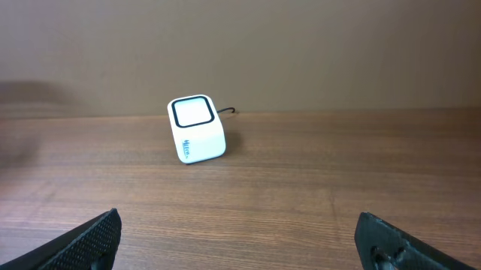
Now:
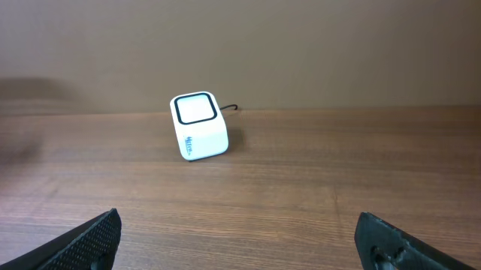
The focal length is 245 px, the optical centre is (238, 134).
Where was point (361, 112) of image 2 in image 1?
[358, 115]
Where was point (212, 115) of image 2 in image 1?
[209, 118]
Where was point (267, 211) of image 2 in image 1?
[264, 214]
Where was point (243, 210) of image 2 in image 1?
[241, 213]
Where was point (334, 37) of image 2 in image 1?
[330, 40]
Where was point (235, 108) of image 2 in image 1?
[232, 111]
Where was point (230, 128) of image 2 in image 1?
[227, 131]
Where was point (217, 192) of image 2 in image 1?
[215, 195]
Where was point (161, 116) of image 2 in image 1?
[159, 119]
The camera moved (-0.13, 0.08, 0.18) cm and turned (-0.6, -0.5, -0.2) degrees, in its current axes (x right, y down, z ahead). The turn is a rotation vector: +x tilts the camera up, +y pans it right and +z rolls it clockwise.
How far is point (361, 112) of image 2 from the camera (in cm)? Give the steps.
Same point in image 1: (358, 115)
Lens distortion: small
Corrected for the turn = (358, 115) rotated by (0.6, 0.5, 0.2) degrees = (361, 113)
Disparity in y = 113 - 112 = 1 px, too small to triangulate
Depth ~ 55.3 cm
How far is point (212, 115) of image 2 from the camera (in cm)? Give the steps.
Same point in image 1: (209, 118)
Lens distortion: small
Corrected for the turn = (209, 118) rotated by (0.6, 0.5, 0.2) degrees = (211, 115)
Disparity in x = 211 - 212 = -1 px, too small to triangulate
Depth ~ 44.9 cm
